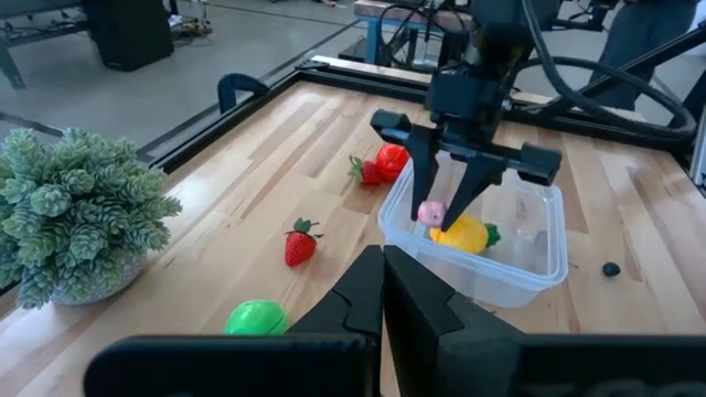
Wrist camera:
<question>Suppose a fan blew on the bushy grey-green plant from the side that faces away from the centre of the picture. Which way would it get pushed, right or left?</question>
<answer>right</answer>
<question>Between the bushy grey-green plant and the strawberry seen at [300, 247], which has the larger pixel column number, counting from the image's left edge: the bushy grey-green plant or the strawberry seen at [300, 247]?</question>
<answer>the strawberry</answer>
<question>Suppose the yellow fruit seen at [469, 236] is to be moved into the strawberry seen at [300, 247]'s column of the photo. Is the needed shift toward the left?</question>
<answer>yes</answer>
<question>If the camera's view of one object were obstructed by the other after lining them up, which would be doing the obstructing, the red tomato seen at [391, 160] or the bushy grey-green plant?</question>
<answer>the bushy grey-green plant</answer>
